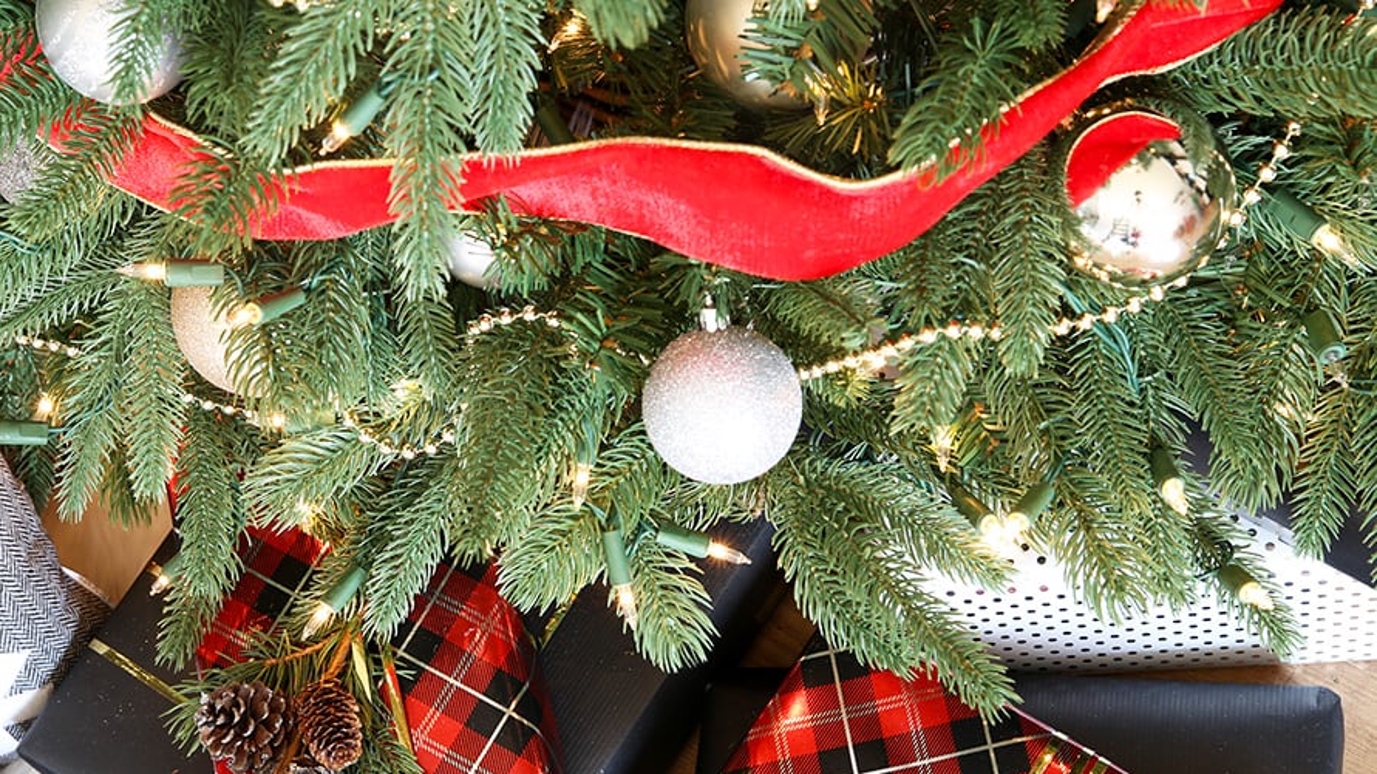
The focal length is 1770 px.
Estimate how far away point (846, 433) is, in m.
0.78
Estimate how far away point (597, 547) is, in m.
0.77
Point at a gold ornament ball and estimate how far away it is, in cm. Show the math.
Position in the image: (1150, 207)
Edges: (1073, 260), (1223, 155)
Size in the image = sqrt((1223 - 1073)**2 + (260 - 155)**2) = 183 px
Actual size ~ 6.6 cm
Depth = focal length * actual size / size in the image = 1770 * 6.6 / 183 = 63.8 cm
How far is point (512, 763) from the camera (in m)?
0.88
